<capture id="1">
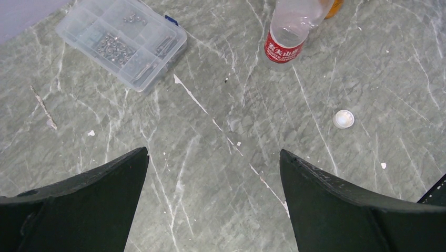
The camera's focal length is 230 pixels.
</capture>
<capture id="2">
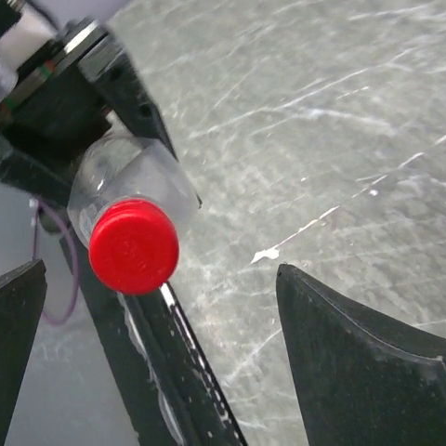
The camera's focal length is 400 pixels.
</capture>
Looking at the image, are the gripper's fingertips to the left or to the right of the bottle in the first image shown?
left
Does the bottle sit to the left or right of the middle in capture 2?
left
